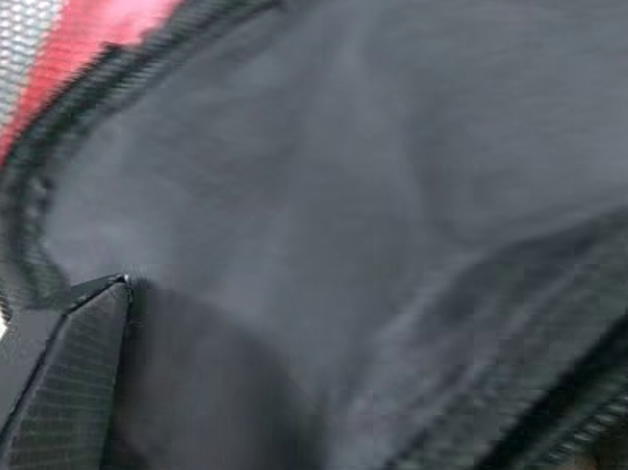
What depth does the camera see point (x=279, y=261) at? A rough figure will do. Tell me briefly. 0.10 m.
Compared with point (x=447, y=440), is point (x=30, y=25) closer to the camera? no
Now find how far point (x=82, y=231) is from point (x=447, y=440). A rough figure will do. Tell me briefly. Around 0.08 m, point to point.
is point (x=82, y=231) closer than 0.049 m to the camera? no
